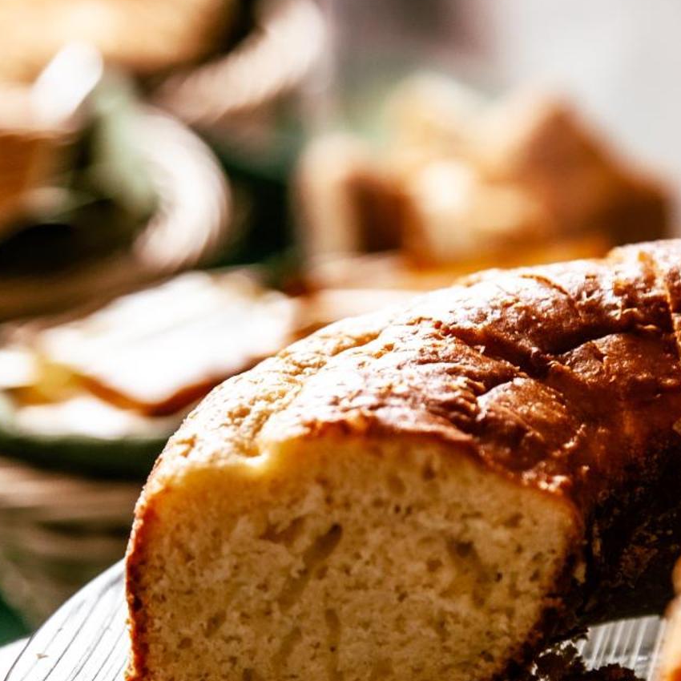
> Find the distance between the point at (272, 606) and the camera.
51.0 centimeters
> The point at (495, 391) is how far from the exposed cake interior at (336, 589)?
4.8 centimeters
> What's the range from the camera to the point at (664, 504)?
53.4 centimeters
